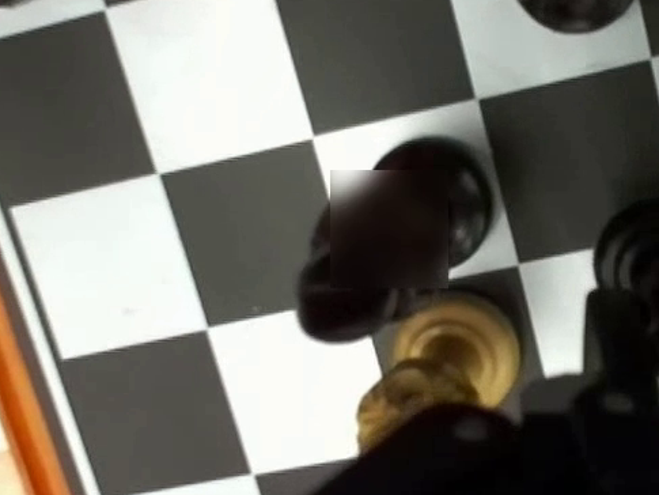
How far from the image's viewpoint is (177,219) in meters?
0.251

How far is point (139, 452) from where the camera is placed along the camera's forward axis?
0.270m

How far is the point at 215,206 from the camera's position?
24.8 centimetres

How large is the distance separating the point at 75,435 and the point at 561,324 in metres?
0.130

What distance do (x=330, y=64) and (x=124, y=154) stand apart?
0.056 meters

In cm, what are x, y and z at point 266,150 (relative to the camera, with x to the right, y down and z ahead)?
(-1.4, -2.3, 24.1)

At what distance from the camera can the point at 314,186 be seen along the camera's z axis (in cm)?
24.0

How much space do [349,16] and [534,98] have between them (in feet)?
0.149

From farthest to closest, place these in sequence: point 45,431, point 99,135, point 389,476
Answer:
1. point 45,431
2. point 99,135
3. point 389,476

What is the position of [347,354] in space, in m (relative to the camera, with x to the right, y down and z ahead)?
(0.005, 0.026, 0.247)

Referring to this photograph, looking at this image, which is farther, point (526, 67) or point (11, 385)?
point (11, 385)

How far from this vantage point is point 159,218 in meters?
0.253

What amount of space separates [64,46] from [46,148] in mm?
25

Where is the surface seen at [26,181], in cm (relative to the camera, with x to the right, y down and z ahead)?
(-7.2, -1.6, 26.0)

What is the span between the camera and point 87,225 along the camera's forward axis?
0.849 feet

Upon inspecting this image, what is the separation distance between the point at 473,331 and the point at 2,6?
131mm

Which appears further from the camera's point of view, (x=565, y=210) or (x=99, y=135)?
(x=99, y=135)

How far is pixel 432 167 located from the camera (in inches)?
8.57

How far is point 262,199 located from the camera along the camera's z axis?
0.801 ft

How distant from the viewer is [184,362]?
260mm

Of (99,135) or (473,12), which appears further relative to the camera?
(99,135)

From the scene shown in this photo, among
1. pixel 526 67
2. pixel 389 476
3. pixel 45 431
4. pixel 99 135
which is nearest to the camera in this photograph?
pixel 389 476
